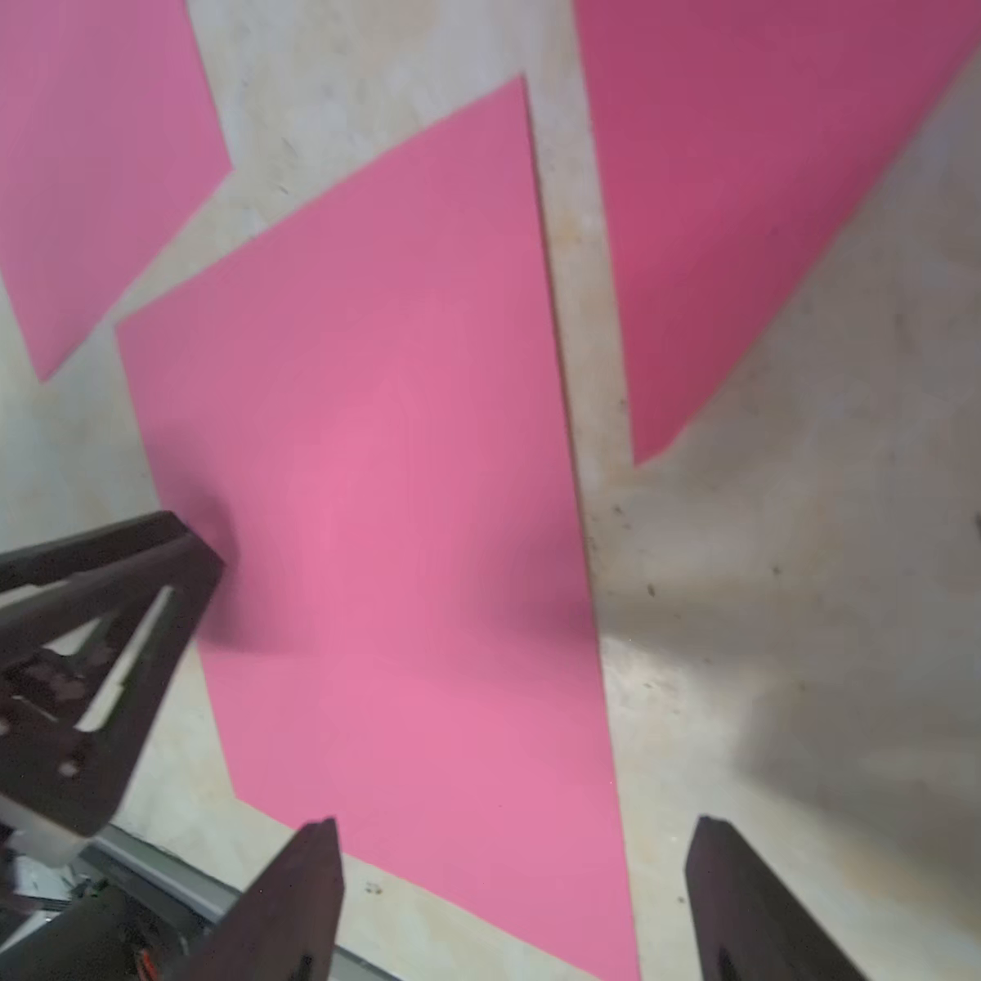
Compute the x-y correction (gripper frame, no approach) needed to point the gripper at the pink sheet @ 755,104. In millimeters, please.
right: 34; up: 103
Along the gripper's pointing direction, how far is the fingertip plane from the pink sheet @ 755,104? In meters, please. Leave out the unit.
0.035
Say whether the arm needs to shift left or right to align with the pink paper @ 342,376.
left
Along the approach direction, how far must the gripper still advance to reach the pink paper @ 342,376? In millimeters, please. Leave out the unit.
79
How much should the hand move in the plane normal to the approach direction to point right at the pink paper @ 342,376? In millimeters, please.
left: 47; up: 55
